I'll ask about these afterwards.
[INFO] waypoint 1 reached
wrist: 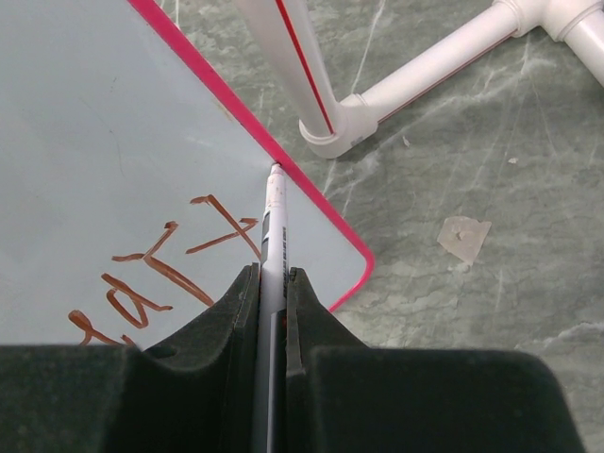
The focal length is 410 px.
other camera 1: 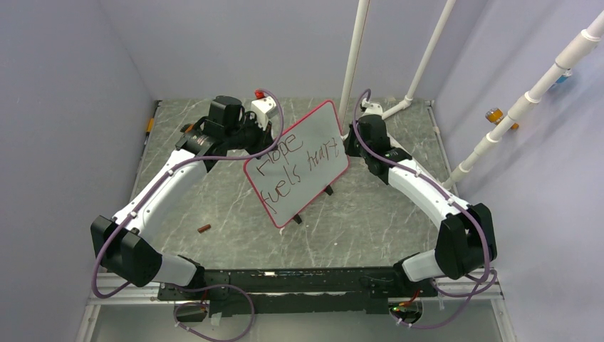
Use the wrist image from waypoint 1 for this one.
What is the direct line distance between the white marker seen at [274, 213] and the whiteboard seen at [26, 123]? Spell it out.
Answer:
Four inches.
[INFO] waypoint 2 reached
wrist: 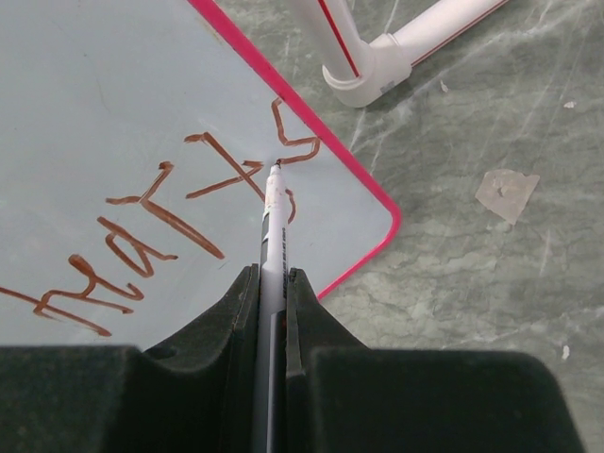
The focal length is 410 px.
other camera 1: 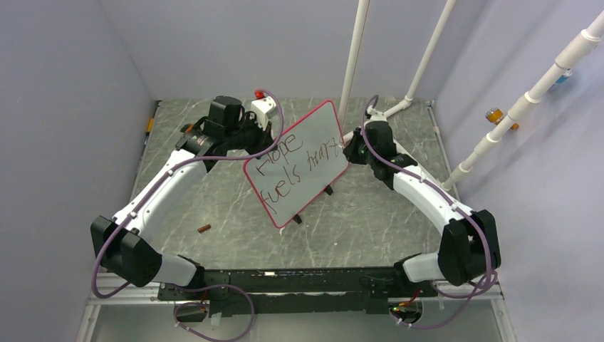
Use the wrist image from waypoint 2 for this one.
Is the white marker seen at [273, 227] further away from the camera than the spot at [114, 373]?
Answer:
Yep.
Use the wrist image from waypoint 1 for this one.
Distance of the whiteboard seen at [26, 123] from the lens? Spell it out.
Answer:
Five inches.
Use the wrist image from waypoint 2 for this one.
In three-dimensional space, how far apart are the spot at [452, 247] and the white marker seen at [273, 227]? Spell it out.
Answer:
Seven inches.
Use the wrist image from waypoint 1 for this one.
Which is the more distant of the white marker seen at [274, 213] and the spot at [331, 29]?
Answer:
The spot at [331, 29].
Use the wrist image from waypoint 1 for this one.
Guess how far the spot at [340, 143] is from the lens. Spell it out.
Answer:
Twelve inches.
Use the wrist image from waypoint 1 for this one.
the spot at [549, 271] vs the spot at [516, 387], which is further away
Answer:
The spot at [549, 271].
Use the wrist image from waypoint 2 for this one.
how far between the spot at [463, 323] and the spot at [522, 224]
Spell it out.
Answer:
Three inches.
